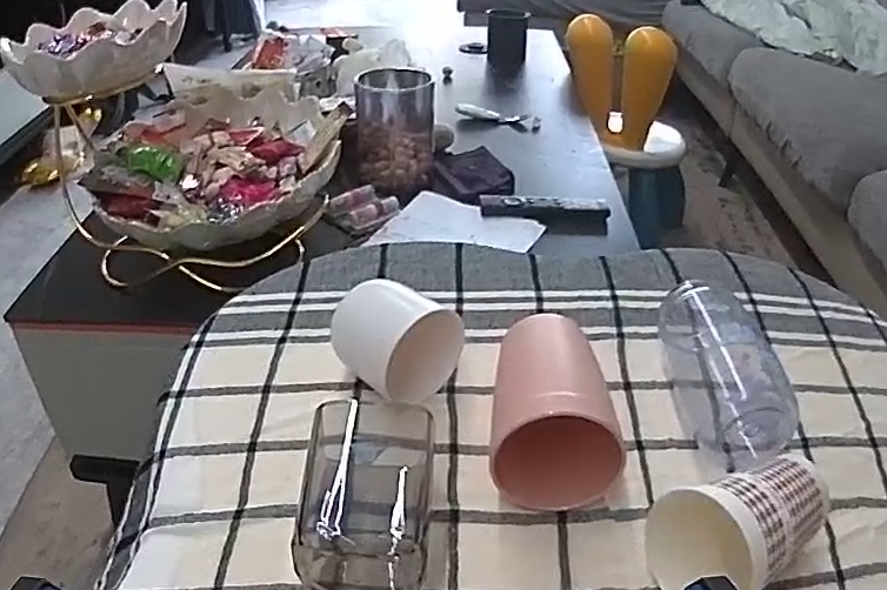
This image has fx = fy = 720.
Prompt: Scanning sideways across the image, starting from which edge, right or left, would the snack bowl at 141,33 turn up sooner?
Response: left

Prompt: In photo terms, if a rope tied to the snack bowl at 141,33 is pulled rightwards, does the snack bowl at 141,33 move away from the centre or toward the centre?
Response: toward the centre

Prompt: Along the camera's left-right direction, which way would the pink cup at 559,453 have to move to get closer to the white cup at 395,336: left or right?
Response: left

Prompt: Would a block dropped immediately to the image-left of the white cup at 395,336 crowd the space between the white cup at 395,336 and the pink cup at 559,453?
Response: no

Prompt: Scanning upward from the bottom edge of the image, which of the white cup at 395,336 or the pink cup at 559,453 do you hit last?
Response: the white cup

